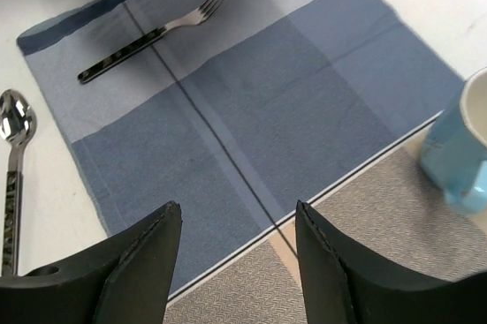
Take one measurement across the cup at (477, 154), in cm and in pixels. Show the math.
True size ≈ 10.7 cm
Edges: (477, 72), (477, 212)
Size in pixels = 212 − 72 = 140 px
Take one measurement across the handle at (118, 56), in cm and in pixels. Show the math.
True size ≈ 12.3 cm
Edges: (79, 80), (165, 29)
Size in pixels = √((165 − 79)² + (80 − 29)²) = 100 px
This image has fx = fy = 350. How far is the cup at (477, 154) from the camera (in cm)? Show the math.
Distance = focal length × true size / size in pixels = 350 × 10.7 / 140 = 26.7 cm
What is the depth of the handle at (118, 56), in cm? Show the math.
Distance = focal length × true size / size in pixels = 350 × 12.3 / 100 = 43.0 cm
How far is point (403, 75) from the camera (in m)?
0.391
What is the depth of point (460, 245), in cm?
32.3
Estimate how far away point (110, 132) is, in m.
0.391
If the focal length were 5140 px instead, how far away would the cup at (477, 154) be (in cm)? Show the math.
Distance = focal length × true size / size in pixels = 5140 × 10.7 / 140 = 392.8 cm
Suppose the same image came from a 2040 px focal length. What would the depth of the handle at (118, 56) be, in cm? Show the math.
Distance = focal length × true size / size in pixels = 2040 × 12.3 / 100 = 250.9 cm
